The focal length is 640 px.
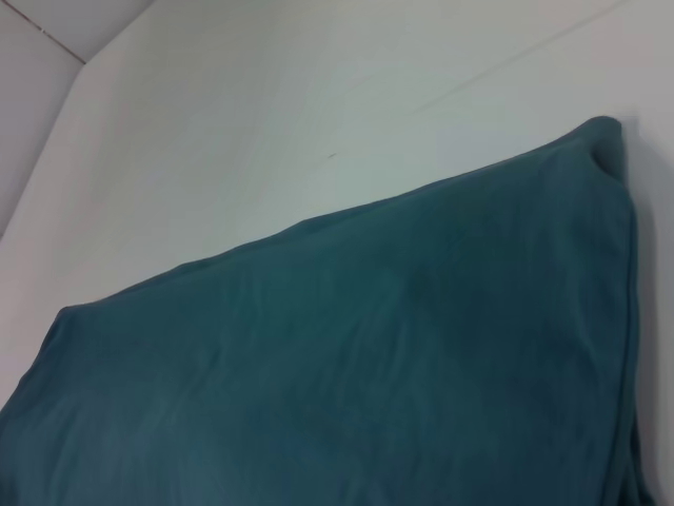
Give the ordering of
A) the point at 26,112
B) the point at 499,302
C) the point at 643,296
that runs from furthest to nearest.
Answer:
the point at 26,112, the point at 499,302, the point at 643,296

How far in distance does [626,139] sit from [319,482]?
224mm

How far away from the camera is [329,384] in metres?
0.351

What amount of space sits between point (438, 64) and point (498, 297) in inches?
8.00

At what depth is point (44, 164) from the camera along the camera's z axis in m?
1.042

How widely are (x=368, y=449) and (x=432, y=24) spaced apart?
0.312 metres

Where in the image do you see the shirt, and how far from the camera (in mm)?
(348, 359), 350 mm

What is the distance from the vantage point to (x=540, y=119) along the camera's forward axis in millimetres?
349

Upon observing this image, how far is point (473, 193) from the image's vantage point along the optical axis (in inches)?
13.54

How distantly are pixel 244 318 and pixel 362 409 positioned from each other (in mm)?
141

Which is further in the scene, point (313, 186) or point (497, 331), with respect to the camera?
point (313, 186)

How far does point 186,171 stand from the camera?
0.640 meters

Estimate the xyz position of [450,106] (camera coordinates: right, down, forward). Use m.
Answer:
(0.068, -0.095, 0.406)

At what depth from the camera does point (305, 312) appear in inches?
15.57

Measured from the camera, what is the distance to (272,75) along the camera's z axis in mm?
617

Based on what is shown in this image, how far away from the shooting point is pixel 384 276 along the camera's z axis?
0.360 m

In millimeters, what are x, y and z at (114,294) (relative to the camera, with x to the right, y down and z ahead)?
(-217, 36, 608)

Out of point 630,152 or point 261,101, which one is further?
point 261,101
